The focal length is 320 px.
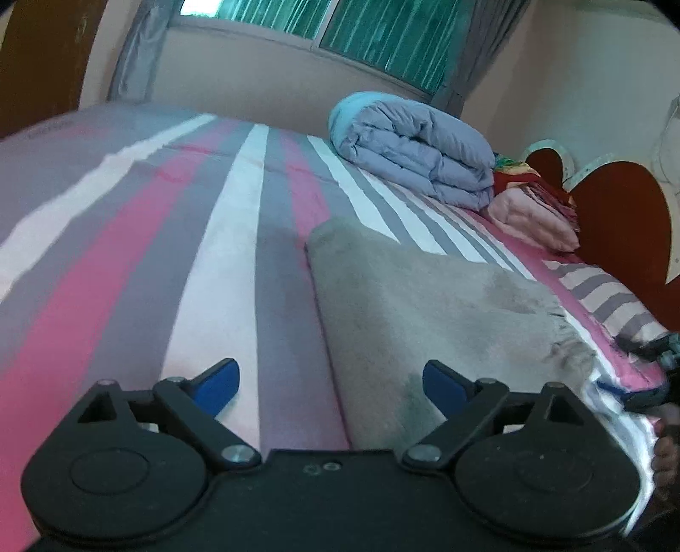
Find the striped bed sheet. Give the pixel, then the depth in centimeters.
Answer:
[140, 237], 25.4 centimeters

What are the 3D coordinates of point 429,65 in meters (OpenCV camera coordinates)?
(0.546, -1.322, 1.518)

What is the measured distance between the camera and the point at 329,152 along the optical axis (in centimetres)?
91.2

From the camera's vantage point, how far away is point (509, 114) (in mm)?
1568

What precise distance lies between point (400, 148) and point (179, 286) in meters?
0.807

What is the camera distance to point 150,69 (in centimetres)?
105.0

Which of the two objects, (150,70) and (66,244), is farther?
(150,70)

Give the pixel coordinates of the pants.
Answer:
(429, 297)

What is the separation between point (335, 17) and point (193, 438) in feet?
6.318

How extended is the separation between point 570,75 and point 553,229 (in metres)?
1.040

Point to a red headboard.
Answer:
[616, 224]

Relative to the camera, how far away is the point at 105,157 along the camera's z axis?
1.254 ft

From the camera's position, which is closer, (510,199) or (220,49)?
(510,199)

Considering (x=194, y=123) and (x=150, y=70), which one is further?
(x=150, y=70)

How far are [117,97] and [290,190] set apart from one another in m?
1.340

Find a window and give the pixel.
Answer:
[340,25]

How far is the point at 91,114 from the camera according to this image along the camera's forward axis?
1.907 ft

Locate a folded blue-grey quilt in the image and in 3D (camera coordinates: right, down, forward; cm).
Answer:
(417, 153), at (23.6, -39.3, 87.1)

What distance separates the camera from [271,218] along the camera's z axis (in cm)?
37.8

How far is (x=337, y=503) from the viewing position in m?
0.047

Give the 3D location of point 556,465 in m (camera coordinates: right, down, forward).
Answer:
(0.046, 0.038, 0.047)

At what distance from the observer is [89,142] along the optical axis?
1.366 ft
